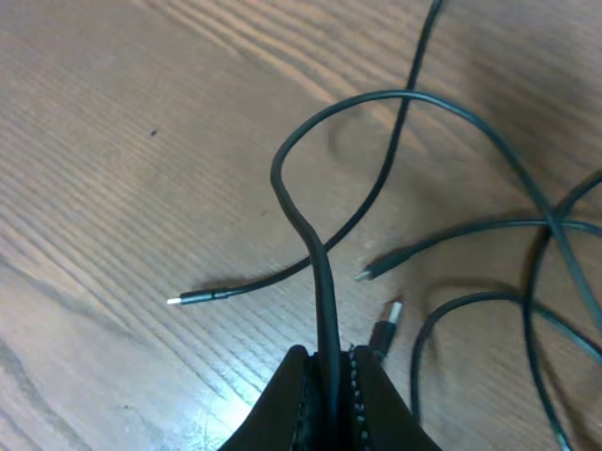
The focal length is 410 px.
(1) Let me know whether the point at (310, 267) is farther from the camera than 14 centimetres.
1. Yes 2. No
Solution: 1
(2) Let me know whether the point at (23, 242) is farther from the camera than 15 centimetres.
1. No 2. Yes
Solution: 2
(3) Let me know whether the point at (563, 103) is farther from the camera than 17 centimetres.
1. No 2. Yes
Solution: 2
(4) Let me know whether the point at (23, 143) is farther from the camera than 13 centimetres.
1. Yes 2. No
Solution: 1
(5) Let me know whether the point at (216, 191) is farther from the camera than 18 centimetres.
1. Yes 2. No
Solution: 1
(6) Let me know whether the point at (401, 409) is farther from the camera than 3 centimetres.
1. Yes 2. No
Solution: 1
